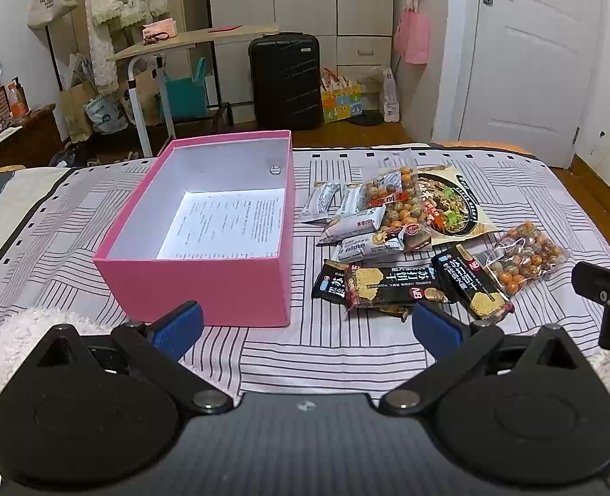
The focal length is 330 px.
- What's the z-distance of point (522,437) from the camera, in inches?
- around 1.7 in
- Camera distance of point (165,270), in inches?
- around 11.4 in
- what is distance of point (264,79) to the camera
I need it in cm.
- around 147.6 cm
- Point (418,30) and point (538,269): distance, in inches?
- around 52.5 in
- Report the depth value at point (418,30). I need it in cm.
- around 119.6 cm
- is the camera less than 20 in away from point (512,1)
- no
